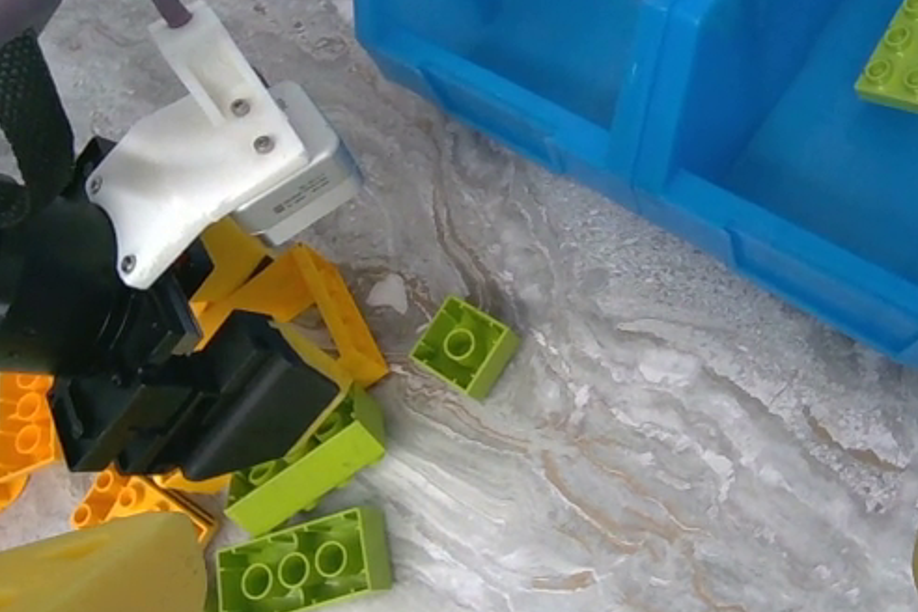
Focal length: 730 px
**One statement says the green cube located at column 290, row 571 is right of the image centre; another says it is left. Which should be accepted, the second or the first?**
the second

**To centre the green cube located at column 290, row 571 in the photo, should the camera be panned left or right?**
left

